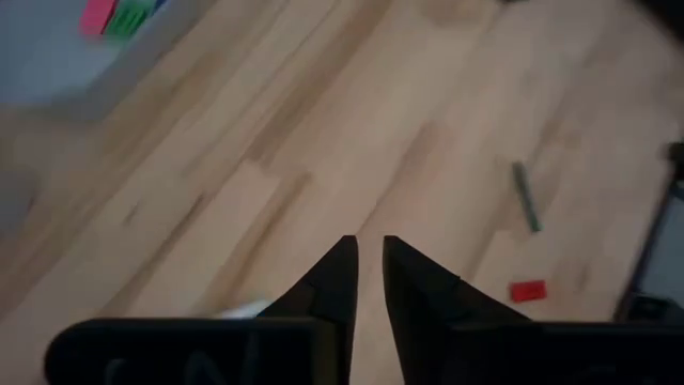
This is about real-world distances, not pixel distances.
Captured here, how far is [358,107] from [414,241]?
15.7cm

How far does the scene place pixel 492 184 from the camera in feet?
1.346

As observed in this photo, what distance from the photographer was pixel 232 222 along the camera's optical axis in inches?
12.89

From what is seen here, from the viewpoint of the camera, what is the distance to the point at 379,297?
0.355 meters

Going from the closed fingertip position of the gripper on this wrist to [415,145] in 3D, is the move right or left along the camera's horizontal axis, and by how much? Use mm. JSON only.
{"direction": "right", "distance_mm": 70}

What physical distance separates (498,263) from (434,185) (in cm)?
11.8

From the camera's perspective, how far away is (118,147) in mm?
310

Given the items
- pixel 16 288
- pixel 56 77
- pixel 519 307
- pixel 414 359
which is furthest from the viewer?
pixel 519 307

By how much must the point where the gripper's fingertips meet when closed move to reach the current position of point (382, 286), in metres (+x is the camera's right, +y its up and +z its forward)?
(0.029, -0.074, 0.248)

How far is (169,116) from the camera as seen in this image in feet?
1.069

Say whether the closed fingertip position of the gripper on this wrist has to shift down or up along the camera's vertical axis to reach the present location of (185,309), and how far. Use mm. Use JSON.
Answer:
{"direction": "down", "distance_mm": 82}

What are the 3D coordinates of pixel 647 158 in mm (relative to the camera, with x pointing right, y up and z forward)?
(429, 52, 484)

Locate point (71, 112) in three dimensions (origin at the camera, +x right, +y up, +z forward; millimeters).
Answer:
(-222, 67, 278)

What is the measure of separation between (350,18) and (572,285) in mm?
415

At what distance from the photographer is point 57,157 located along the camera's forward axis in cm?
29.7

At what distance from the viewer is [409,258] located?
0.088 metres

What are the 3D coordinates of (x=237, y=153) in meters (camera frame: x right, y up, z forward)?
(-0.104, 0.041, 0.338)

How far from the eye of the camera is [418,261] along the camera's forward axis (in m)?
0.086

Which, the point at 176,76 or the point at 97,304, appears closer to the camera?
the point at 97,304

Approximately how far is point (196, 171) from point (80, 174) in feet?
0.310

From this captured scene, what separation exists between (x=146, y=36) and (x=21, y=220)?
0.602 ft

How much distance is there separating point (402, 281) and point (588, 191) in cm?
47.7

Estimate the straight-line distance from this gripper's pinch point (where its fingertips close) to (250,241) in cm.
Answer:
24.3

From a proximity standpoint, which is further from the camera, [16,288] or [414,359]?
[16,288]

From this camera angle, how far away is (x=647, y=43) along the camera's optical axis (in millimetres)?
518

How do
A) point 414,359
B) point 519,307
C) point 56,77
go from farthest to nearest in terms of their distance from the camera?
point 519,307
point 56,77
point 414,359

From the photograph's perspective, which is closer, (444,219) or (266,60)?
(266,60)
